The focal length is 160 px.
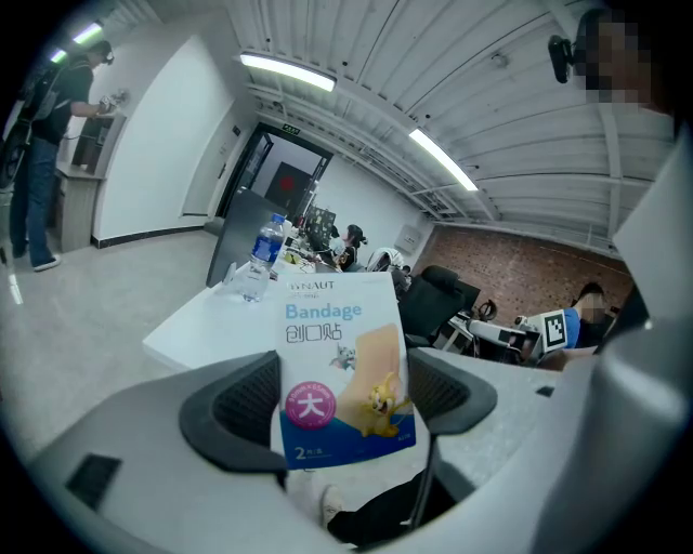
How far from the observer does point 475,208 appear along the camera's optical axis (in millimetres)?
2738

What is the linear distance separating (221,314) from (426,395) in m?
0.379

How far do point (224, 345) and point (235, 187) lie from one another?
3809mm

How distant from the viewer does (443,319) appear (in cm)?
108.6

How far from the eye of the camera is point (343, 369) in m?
0.081

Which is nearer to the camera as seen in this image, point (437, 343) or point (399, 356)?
point (399, 356)

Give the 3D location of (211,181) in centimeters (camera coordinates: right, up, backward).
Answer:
(-239.7, 167.5, -217.2)

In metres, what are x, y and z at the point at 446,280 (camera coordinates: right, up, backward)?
(0.792, -0.047, -1.167)

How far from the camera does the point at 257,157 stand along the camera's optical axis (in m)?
2.881

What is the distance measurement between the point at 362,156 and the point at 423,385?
3.827 m

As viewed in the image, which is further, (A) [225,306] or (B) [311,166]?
(B) [311,166]

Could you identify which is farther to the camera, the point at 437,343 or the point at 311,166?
the point at 311,166

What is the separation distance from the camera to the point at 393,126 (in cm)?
184.3

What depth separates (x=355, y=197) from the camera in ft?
11.611

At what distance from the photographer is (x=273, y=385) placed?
71 millimetres

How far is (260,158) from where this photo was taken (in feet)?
9.852

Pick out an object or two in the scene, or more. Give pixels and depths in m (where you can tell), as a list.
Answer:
- water bottle (258,252)
- small white-and-blue bandage package (344,368): 0.081 m

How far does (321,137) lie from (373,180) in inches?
58.40
